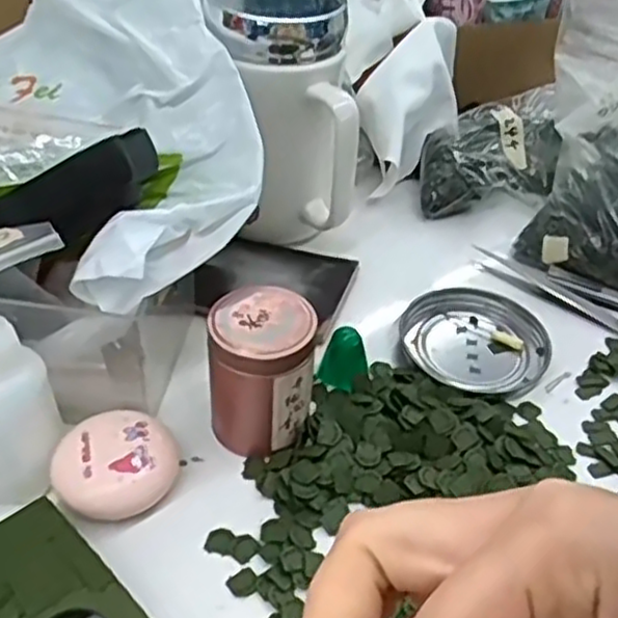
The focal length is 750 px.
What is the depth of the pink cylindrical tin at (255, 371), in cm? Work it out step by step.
Endpoints: (262, 285), (262, 455)
Real size ≈ 7.4 cm
Size in the image = 455 − 285 = 170 px
Depth = focal length × real size ÷ size in the image = 750 × 7.4 ÷ 170 = 32.6 cm
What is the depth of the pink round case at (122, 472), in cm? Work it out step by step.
Endpoints: (49, 466), (179, 466)
Real size ≈ 5.4 cm
Size in the image = 179 − 49 = 130 px
Depth = focal length × real size ÷ size in the image = 750 × 5.4 ÷ 130 = 31.2 cm
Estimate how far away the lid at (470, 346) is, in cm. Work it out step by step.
Endpoints: (400, 317), (549, 366)
Real size ≈ 8.5 cm
Size in the image = √((549 − 400)² + (366 − 317)²) = 157 px
Depth = focal length × real size ÷ size in the image = 750 × 8.5 ÷ 157 = 40.6 cm
